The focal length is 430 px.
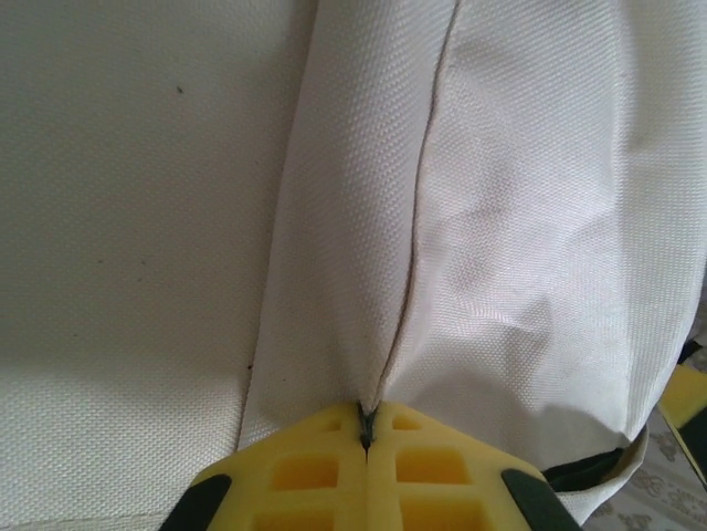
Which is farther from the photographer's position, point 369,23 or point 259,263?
point 259,263

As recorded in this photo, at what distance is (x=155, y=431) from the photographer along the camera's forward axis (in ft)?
0.331

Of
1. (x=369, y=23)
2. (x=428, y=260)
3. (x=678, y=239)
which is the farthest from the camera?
(x=678, y=239)

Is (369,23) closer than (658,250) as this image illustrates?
Yes

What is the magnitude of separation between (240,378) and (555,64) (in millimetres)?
106

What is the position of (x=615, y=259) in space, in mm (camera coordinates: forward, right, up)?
(124, 75, 2)

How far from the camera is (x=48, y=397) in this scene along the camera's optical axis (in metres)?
0.094

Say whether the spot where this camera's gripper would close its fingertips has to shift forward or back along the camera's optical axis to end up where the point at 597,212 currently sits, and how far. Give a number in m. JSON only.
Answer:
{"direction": "forward", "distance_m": 0.024}

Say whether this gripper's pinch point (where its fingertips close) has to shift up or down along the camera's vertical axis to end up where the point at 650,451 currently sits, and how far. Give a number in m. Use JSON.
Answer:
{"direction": "down", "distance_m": 0.254}

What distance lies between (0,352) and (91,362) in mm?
17

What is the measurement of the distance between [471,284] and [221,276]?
0.200ft

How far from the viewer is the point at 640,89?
113 mm

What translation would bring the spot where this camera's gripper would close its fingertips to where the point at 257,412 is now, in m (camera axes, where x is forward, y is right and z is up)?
(0.009, -0.026, -0.001)

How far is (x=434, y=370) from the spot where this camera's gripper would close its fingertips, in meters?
0.026

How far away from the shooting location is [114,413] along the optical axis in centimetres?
9.8

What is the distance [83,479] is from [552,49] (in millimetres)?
147

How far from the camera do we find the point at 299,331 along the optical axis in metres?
0.096

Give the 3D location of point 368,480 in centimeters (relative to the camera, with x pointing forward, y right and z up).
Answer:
(6.1, 0.2, -3.1)

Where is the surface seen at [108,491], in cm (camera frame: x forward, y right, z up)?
(10.1, -5.9, -5.4)

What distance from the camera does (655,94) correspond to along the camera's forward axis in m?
0.114

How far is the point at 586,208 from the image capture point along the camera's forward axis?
0.376 feet

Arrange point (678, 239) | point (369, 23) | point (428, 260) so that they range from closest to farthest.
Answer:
1. point (369, 23)
2. point (428, 260)
3. point (678, 239)

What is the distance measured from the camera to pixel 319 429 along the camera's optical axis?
0.255ft

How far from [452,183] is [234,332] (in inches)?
2.46

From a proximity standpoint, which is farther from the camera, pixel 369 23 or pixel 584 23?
pixel 584 23

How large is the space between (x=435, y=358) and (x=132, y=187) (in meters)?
0.081

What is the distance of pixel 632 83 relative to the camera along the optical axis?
112 millimetres
